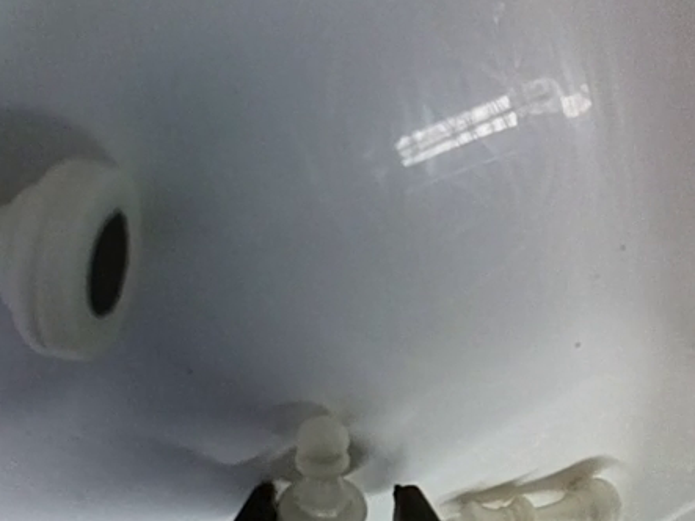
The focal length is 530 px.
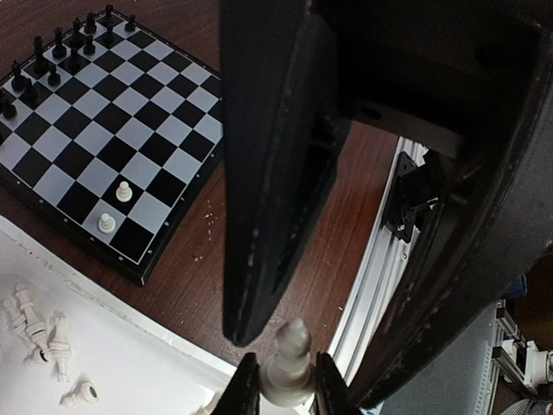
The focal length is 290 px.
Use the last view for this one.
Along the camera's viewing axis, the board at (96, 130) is 0.25 m out.
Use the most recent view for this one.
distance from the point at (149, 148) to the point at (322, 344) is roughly 0.29 m
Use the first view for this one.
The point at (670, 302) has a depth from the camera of 0.08 m.
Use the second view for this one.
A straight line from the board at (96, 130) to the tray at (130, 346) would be 0.21 m long.
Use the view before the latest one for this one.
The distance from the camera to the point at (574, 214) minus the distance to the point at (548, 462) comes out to -0.04 m.
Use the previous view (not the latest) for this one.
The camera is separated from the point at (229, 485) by 0.09 m.
